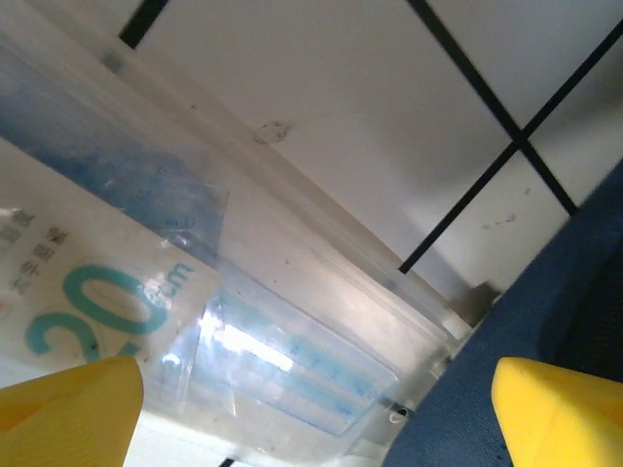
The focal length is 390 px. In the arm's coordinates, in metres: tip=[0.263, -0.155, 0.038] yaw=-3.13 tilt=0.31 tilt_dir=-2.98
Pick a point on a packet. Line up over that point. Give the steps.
Packet: pixel (243, 292)
Where the gripper would land: (284, 305)
Gap right in the image ≈ -0.013 m
Gap up in the image ≈ 0.007 m
Image right, in the arm's axes = (cos(yaw), sin(yaw)) = (cos(-3.13), sin(-3.13)) = (-1.000, -0.012)
Image up, in the arm's axes = (-sin(yaw), cos(yaw)) = (0.012, -1.000)
Move = gap right · image right + gap up · image up = -0.013 · (-1.000, -0.012) + 0.007 · (0.012, -1.000) = (0.013, -0.007) m
New position = tip + move = (0.263, -0.155) + (0.013, -0.007) = (0.276, -0.162) m
Distance to move = √(0.013² + (-0.007)²) = 0.015 m
Lined up before moving (within 0.02 m)? 0.015 < 0.02, so yes
